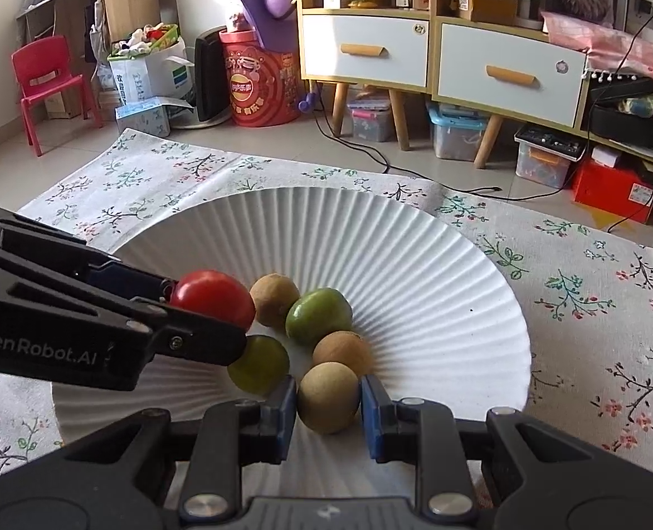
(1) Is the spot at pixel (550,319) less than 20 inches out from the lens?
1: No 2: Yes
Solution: 2: Yes
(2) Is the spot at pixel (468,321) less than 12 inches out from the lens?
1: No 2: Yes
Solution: 2: Yes
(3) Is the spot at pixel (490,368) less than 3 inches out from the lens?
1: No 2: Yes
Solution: 1: No
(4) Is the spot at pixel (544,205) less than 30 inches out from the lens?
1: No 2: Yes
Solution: 1: No
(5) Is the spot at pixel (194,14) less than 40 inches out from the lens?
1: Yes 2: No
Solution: 2: No
